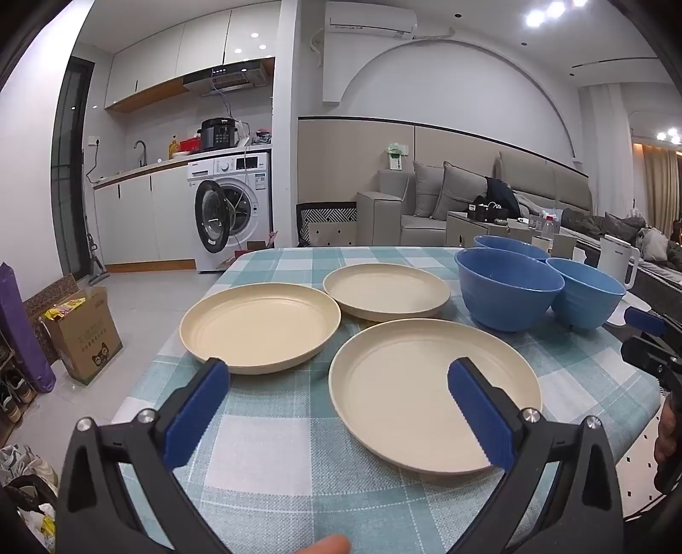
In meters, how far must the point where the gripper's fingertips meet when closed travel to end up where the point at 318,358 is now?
0.15

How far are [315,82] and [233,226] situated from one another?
152.3cm

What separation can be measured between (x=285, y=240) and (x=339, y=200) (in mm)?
713

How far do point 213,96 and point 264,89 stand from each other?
50.1 centimetres

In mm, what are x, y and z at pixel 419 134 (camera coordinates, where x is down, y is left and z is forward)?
(-1352, -726, 2020)

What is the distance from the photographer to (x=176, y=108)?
69.28 inches

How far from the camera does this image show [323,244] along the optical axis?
2.36m

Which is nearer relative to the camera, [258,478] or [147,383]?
[258,478]

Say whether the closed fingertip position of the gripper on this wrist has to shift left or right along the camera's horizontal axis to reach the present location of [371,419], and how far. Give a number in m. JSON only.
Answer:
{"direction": "right", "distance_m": 0.026}

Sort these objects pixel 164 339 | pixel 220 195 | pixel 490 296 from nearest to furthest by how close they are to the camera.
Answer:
pixel 490 296 → pixel 164 339 → pixel 220 195

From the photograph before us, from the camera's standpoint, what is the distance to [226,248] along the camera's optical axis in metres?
1.73

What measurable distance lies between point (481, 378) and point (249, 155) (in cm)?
181.8

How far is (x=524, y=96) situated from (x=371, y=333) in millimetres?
3383

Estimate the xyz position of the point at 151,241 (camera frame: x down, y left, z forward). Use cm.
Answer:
(-35.1, 159.0, 177.4)

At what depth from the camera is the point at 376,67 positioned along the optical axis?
1.78m

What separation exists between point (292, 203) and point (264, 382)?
1.77 meters

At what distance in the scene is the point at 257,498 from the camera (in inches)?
4.78

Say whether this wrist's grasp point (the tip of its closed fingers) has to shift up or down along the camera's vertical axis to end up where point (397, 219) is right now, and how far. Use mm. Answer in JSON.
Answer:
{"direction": "up", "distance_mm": 428}

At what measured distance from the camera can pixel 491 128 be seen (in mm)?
1989

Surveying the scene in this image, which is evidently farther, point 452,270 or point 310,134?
point 310,134

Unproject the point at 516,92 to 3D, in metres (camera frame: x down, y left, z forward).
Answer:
(-2.133, -1.987, 1.808)

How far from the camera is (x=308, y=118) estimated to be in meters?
1.94

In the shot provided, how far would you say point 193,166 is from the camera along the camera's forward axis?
150.4 centimetres

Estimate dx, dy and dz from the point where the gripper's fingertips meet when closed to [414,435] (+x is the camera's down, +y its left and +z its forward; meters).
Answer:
(0.082, -0.058, 0.040)

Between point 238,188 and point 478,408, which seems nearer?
point 478,408

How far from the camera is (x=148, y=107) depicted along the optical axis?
1.69 metres

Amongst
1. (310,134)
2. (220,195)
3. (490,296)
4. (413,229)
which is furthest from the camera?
(310,134)
